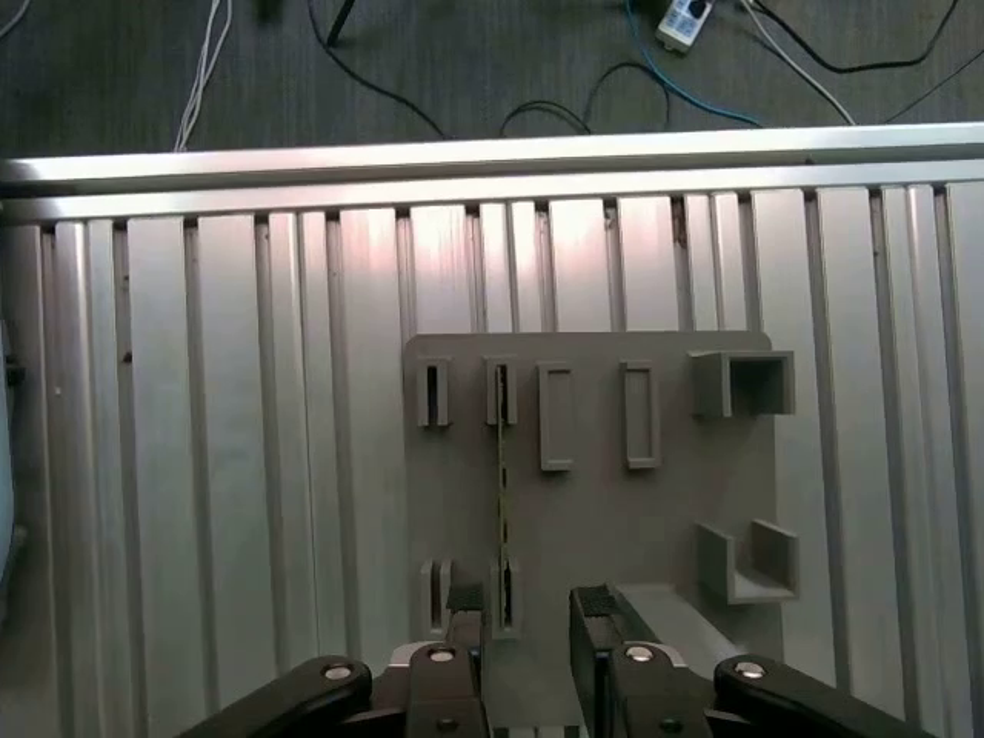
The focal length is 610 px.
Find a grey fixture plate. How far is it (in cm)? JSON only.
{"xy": [598, 509], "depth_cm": 33.7}
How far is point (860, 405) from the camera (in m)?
0.352
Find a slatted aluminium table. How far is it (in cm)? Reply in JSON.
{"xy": [231, 462], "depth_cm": 33.8}
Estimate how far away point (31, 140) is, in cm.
118.7
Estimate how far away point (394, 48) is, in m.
1.198
